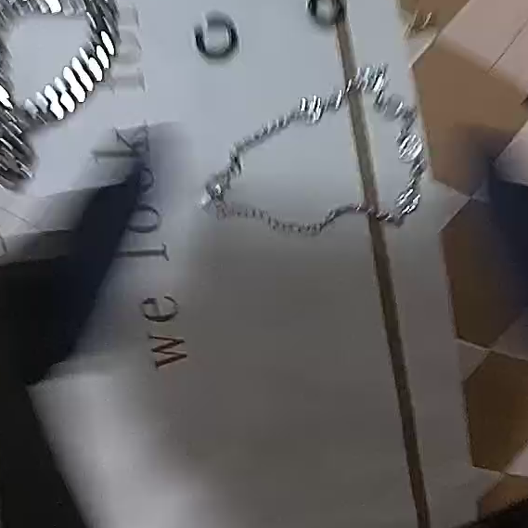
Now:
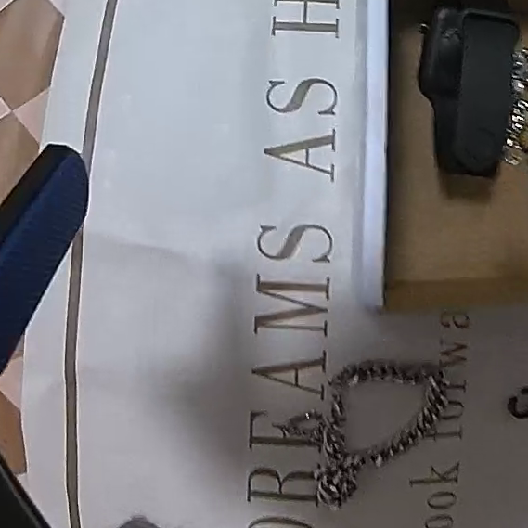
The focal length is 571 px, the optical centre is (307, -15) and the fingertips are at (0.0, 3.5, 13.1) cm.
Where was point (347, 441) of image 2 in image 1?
[15, 94]
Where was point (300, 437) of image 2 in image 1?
out of view
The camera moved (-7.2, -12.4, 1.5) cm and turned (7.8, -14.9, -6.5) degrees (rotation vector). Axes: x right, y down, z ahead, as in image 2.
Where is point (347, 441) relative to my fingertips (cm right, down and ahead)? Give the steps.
In image 1: (15, 94)
Lens distortion: too large to triangulate
Depth by eye: about 16.7 cm
Right of the camera: about 1.5 cm
Down from the camera: about 17.6 cm
From the fingertips = (right, down, depth) - fingertips = (1.5, 17.6, 16.7) - (0.0, 3.5, 13.1) = (1.5, 14.1, 3.6) cm
If I closed now, would that point be between the fingertips? no
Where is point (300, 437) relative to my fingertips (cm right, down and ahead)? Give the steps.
In image 1: out of view, so can't triangulate
Depth by eye: about 16.8 cm
Right of the camera: about -0.3 cm
Down from the camera: about 17.4 cm
From the fingertips = (right, down, depth) - fingertips = (-0.3, 17.4, 16.8) - (0.0, 3.5, 13.1) = (-0.3, 13.9, 3.7) cm
If I closed now, would that point be between the fingertips? no
